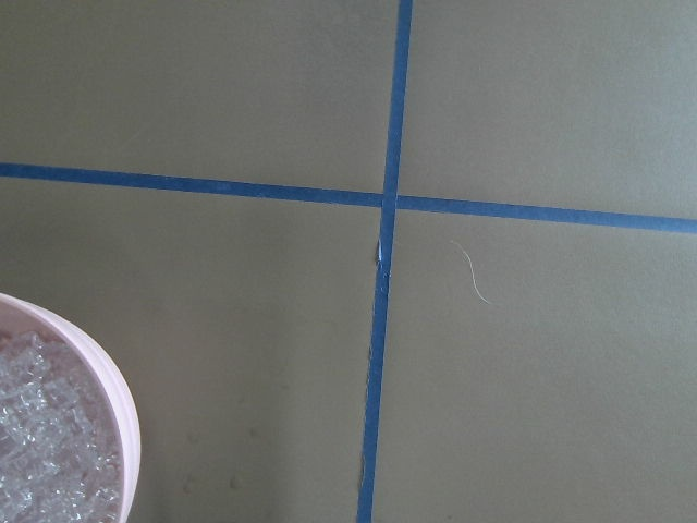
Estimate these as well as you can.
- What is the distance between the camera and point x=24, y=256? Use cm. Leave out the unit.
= 35.8
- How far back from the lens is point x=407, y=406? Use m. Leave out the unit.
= 0.360
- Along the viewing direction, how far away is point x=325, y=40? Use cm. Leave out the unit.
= 37.4
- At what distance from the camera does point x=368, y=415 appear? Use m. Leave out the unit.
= 0.359
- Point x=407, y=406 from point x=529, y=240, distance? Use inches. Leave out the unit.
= 5.9
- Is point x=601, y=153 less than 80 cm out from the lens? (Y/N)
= Y
